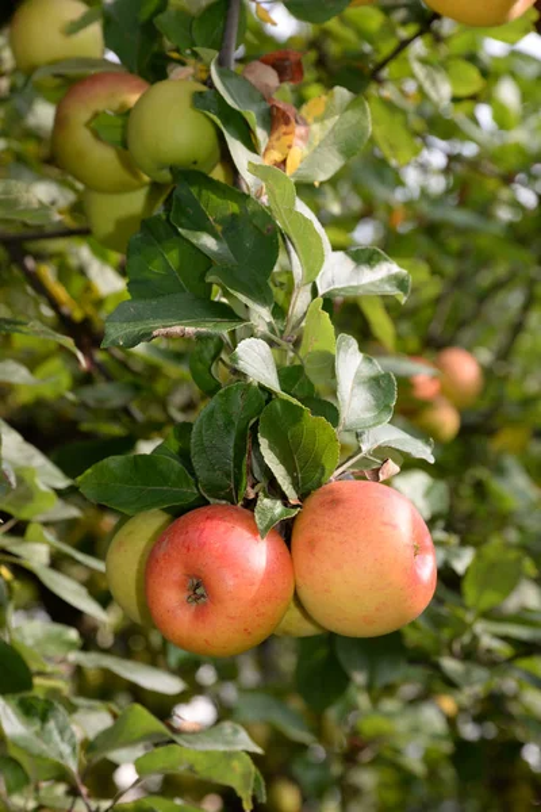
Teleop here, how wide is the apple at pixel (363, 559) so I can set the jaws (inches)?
It's about 3.0 inches across.
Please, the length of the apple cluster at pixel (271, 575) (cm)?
Approximately 15.9 centimeters.
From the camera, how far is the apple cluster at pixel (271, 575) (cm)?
It's about 68.2 centimeters away.
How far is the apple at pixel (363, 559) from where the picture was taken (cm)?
The depth is 67.2 centimeters.
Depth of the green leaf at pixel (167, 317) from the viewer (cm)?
Roughly 70.8 centimeters.
